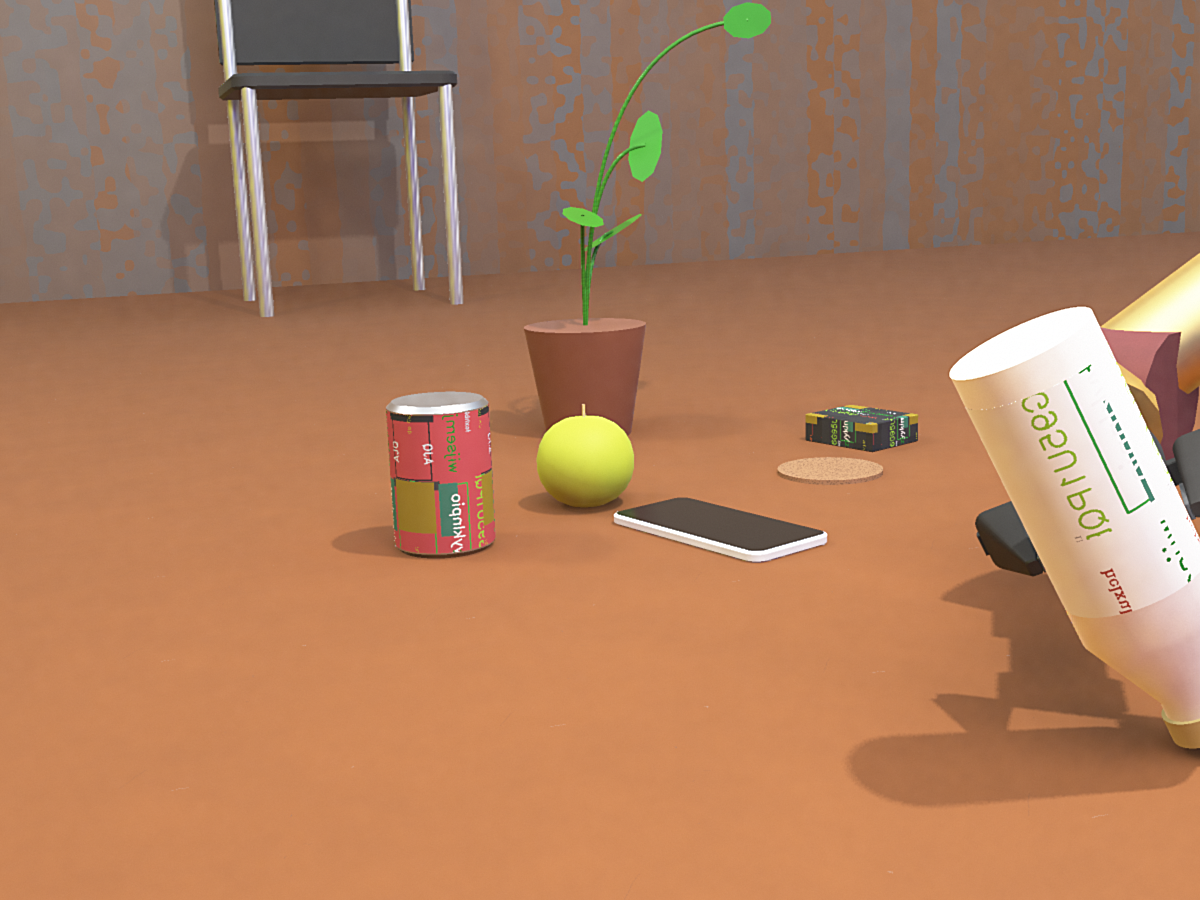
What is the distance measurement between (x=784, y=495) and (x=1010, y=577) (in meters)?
0.27

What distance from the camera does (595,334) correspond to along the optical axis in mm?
1340

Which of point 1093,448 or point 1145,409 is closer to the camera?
point 1093,448

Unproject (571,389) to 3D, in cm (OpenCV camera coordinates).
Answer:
(-2.8, -6.0, 136.2)

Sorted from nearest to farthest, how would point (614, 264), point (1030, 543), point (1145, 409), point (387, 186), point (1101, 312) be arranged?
point (1030, 543) → point (1145, 409) → point (1101, 312) → point (387, 186) → point (614, 264)

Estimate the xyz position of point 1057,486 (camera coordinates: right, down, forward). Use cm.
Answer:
(19.3, 1.5, 58.2)

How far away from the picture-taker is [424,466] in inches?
38.17

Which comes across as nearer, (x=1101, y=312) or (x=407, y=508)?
(x=407, y=508)

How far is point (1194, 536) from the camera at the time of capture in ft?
1.96

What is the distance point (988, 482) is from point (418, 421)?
494mm

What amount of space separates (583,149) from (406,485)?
2.72m

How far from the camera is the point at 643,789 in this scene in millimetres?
614

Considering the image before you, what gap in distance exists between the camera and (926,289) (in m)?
2.77

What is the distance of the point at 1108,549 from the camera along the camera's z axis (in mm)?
584

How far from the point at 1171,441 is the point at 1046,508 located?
247 mm

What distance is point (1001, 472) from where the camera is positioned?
604 mm

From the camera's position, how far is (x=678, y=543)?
100.4 centimetres
